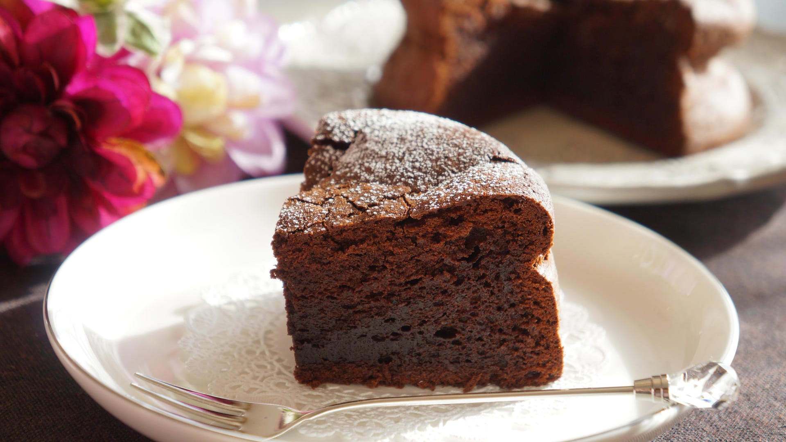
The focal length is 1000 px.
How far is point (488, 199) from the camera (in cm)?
24.8
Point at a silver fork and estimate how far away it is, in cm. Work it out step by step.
Position in the image: (287, 418)
Endpoints: (141, 390), (735, 385)
Span in pixels = sqrt((735 - 141)^2 + (390 - 385)^2) = 594 px
Physical span ≈ 13.6 cm
Distance from the camera = focal length * physical span / span in pixels = 1000 * 13.6 / 594 = 22.9 cm
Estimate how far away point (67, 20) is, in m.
0.27
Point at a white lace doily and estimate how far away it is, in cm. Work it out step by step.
Position in the image: (268, 364)
Endpoints: (180, 345), (595, 383)
Span in pixels = sqrt((595 - 180)^2 + (383 - 345)^2) = 417 px
Physical span ≈ 10.9 cm
Distance from the camera = focal length * physical span / span in pixels = 1000 * 10.9 / 417 = 26.1 cm
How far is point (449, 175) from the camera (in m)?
0.26
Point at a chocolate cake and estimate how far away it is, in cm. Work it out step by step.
Position in the image: (418, 258)
Endpoints: (310, 159), (555, 378)
Span in pixels = sqrt((555 - 310)^2 + (378 - 159)^2) = 329 px
Physical span ≈ 8.6 cm
Distance from the camera = focal length * physical span / span in pixels = 1000 * 8.6 / 329 = 26.1 cm
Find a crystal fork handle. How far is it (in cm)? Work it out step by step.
Position in the image: (655, 387)
Endpoints: (309, 415), (737, 384)
Span in pixels = sqrt((737 - 309)^2 + (415 - 384)^2) = 429 px
Physical span ≈ 9.7 cm
Distance from the camera = focal length * physical span / span in pixels = 1000 * 9.7 / 429 = 22.6 cm
